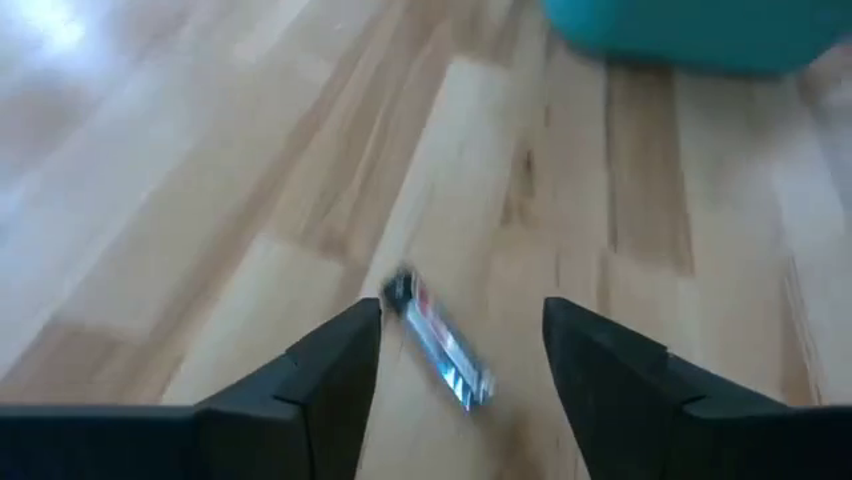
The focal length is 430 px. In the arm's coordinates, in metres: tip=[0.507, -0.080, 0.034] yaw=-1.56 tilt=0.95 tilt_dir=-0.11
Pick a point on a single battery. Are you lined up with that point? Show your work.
Single battery: at (439, 343)
Going straight down, the gripper lands at: (439, 368)
Error right in the image ≈ 0.000 m
Error up in the image ≈ 0.009 m
Image right, in the arm's axes = (cos(yaw), sin(yaw)) = (cos(-1.56), sin(-1.56)) = (0.011, -1.000)
Image up, in the arm's axes = (-sin(yaw), cos(yaw)) = (1.000, 0.011)
Move = error right × image right + error up × image up = 0.000 × (0.011, -1.000) + 0.009 × (1.000, 0.011) = (0.009, 0.000) m
New position = tip + move = (0.507, -0.080) + (0.009, 0.000) = (0.516, -0.080) m
Length of the move = √(0.009² + 0.000²) = 0.009 m
Lined up (within 0.02 m)? 0.009 < 0.02, so yes
